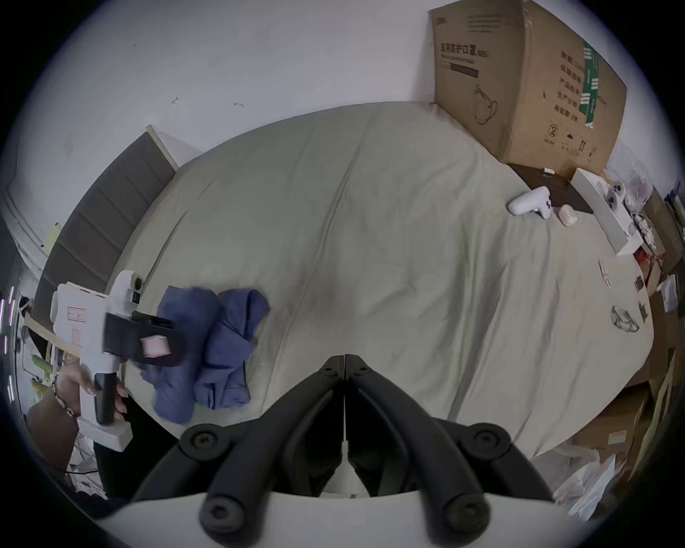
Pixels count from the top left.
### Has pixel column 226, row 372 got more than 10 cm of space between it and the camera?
Yes

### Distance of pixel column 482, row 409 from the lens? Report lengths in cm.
15.9 cm from the camera.

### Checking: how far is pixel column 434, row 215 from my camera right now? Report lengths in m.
It's roughly 0.305 m from the lens.

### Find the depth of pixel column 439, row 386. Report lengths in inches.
Close to 7.3 in.

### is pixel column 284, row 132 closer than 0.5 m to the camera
No

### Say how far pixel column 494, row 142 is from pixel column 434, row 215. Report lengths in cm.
Roughly 37.7 cm.

